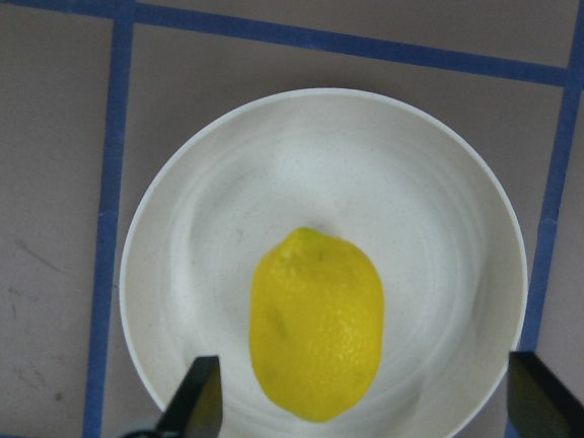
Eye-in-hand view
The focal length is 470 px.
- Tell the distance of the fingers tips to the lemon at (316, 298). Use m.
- about 0.037 metres
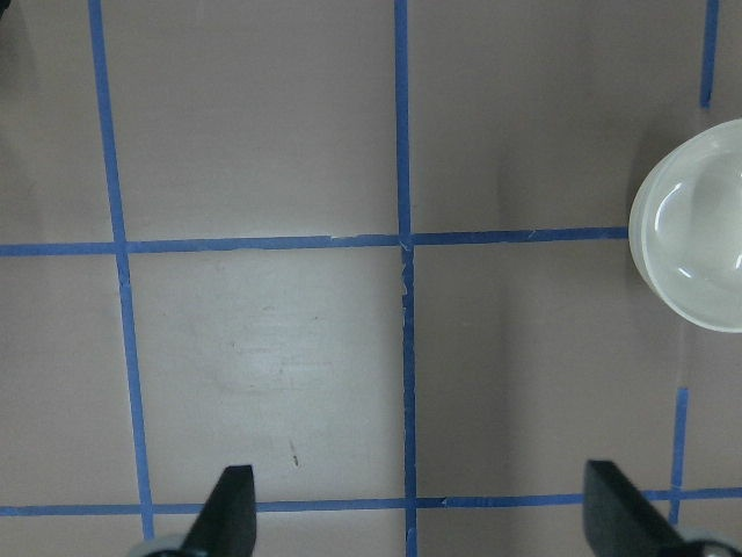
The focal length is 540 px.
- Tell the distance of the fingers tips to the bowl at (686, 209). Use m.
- about 0.393 metres
